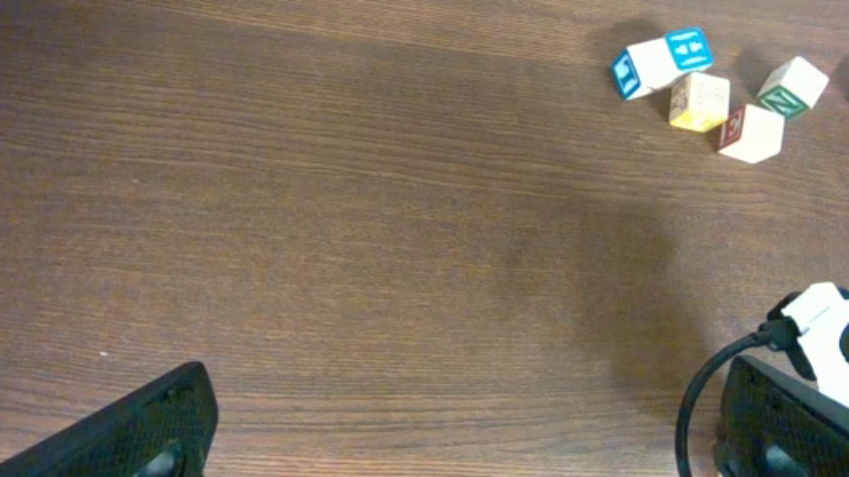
Which way should the end effector shift to line up with the blue-and-white block, left or right? Return JSON. Answer: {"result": "right"}
Forward distance along the gripper's pointing direction, fingertips to the blue-and-white block, in metres? No need to be exact. Return JSON. Answer: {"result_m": 0.31}
